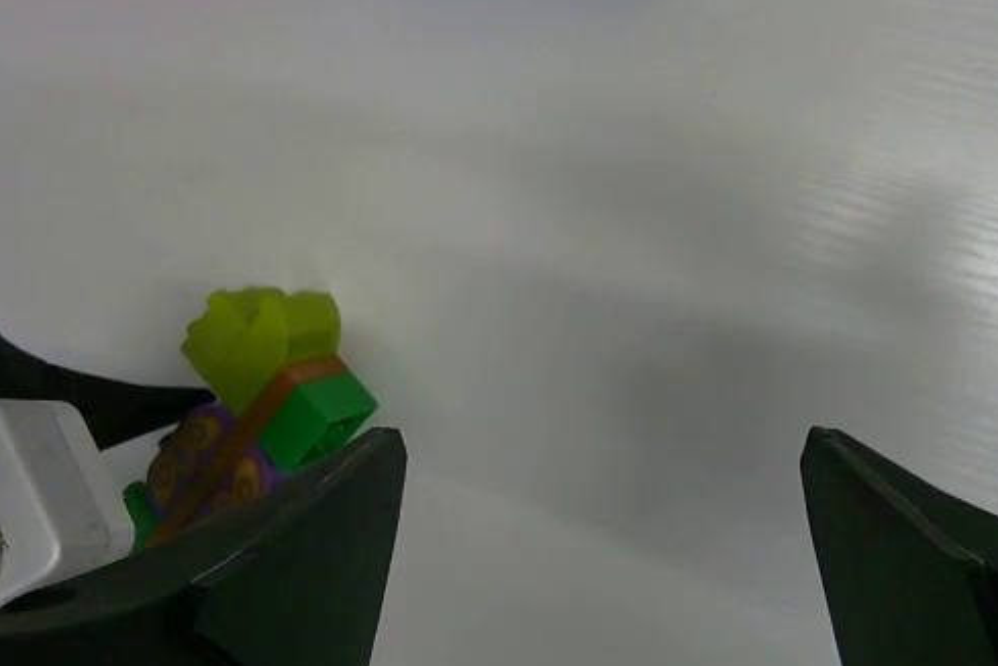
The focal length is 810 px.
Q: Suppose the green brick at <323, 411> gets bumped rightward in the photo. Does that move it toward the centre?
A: yes
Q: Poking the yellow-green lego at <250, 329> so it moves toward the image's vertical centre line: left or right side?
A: left
